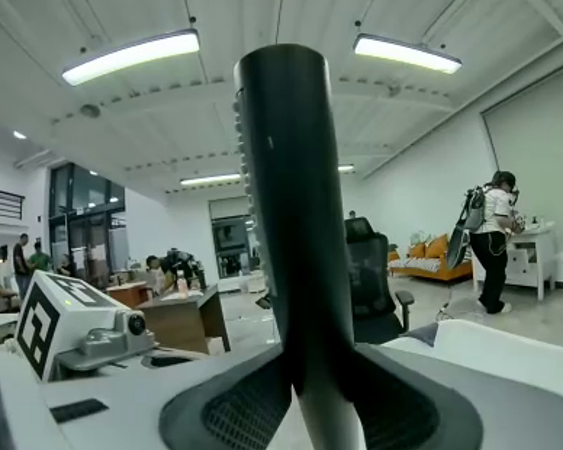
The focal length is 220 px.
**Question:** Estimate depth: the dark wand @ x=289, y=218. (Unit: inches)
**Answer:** about 2.6 inches

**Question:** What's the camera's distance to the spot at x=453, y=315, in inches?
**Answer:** about 68.6 inches

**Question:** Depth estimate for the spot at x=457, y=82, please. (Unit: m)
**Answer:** about 2.122 meters

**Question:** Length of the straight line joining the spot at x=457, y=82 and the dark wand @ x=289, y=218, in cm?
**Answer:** about 371.6 centimeters

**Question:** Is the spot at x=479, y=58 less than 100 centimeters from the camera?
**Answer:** no

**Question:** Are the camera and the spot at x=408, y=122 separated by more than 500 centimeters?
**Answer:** no

